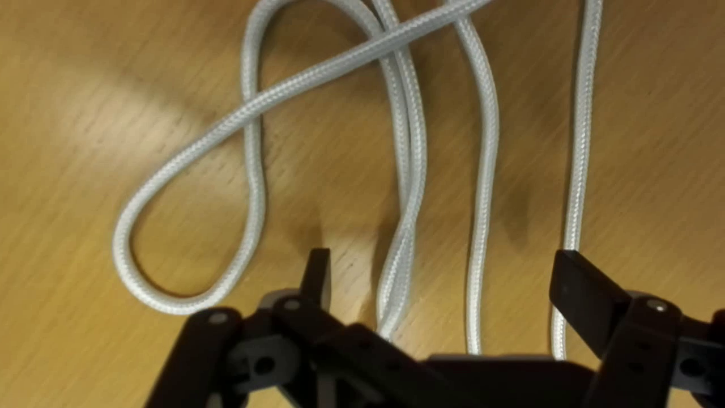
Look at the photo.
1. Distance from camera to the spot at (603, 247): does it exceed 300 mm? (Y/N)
N
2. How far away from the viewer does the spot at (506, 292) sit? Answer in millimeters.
186 mm
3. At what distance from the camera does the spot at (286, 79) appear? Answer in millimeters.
152 mm
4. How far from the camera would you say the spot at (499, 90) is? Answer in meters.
0.164 m
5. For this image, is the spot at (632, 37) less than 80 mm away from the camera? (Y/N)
N
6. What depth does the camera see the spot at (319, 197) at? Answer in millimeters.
167 mm
